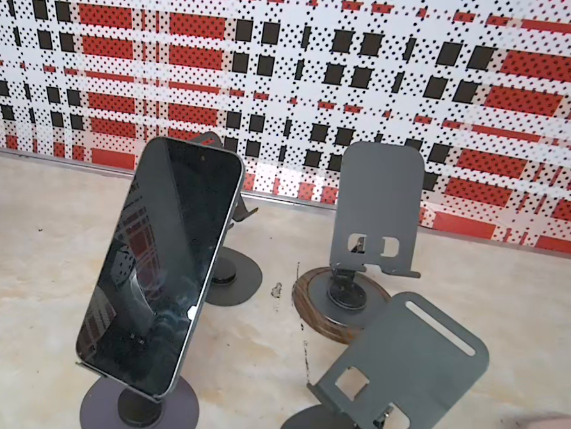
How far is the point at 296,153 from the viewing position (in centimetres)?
60.4

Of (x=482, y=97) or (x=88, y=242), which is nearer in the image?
(x=88, y=242)

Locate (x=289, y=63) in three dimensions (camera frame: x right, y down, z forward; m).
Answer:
(-0.003, -0.164, 0.543)

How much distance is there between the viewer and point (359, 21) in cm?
52.0

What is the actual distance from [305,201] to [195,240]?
37.3 cm

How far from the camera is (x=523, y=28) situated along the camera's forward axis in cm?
51.9

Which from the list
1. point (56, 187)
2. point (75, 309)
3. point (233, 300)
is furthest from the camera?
point (56, 187)

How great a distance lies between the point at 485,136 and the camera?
57.6 centimetres

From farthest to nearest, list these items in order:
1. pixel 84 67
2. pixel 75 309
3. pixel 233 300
pixel 84 67
pixel 233 300
pixel 75 309

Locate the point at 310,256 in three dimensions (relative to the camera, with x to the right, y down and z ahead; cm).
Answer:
(2.2, 4.3, 48.4)

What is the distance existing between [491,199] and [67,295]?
0.506 m

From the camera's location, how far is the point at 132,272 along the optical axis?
0.254 meters

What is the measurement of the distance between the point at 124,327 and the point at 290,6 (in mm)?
396

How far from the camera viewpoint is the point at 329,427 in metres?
0.319

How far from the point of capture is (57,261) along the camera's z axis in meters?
0.393

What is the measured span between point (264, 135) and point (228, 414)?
36.9 cm

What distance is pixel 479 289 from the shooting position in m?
0.494

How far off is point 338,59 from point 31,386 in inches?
17.94

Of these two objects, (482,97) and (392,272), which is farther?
(482,97)

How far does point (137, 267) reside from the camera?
0.835 ft

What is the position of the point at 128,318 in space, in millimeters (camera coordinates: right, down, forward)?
(-96, 59, 246)

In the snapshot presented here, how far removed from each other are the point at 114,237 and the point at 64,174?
0.325 m

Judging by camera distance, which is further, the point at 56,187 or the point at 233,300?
the point at 56,187
